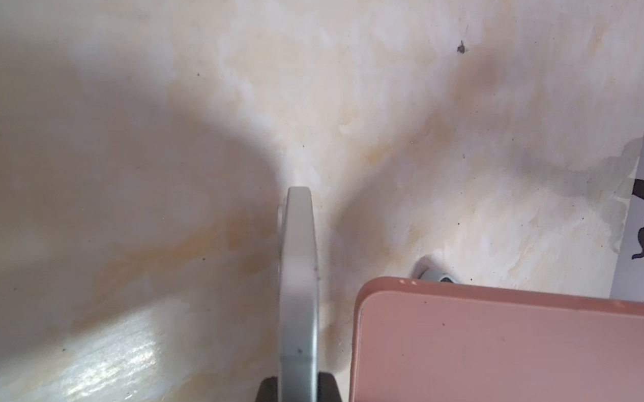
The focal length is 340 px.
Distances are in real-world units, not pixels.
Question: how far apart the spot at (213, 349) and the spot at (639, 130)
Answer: 27.5 inches

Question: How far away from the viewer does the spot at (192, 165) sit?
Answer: 4.3 inches

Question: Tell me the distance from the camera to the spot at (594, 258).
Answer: 20.5 inches

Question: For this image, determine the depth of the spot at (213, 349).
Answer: 4.9 inches

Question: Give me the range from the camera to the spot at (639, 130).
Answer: 22.3 inches

